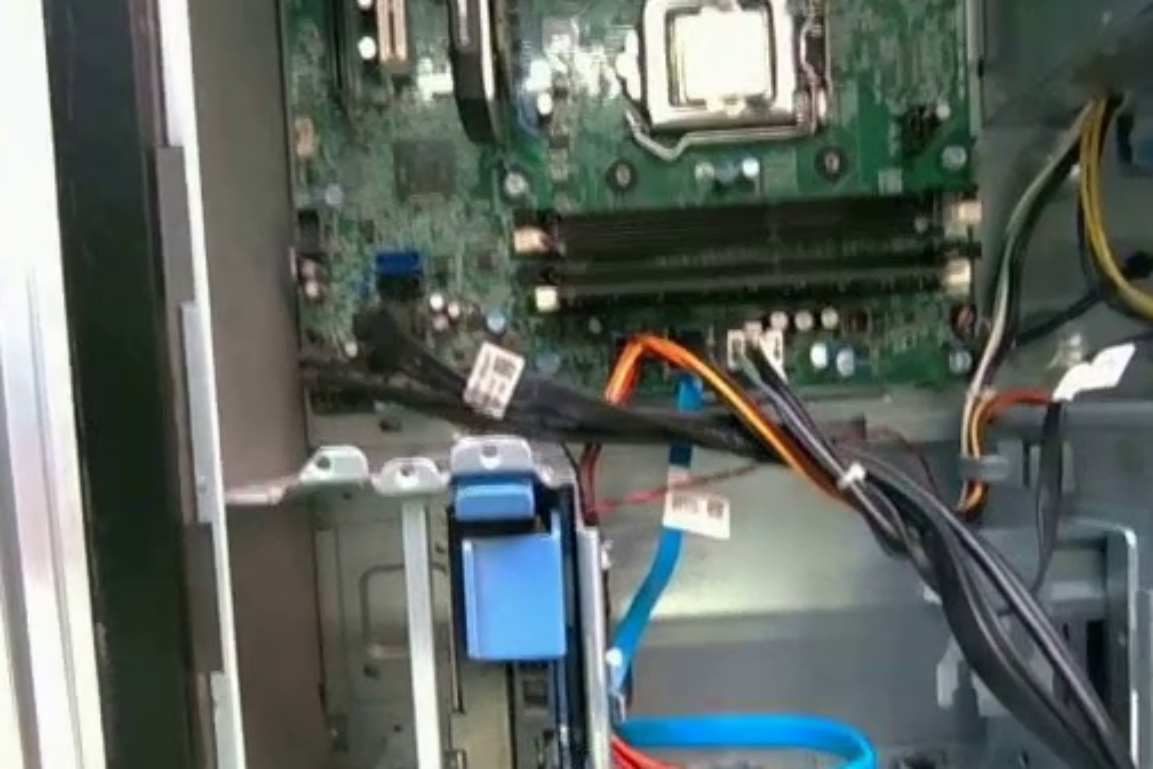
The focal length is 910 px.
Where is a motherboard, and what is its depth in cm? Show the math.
Pixel: (575, 138)
Edges: (291, 157), (973, 157)
Apparent size = 973 - 291 = 682 px
Physical size ≈ 24.4 cm
Depth = focal length × physical size / apparent size = 910 × 24.4 / 682 = 32.6 cm
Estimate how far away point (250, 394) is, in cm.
28.0
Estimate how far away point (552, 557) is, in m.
0.197
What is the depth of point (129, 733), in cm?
18.4
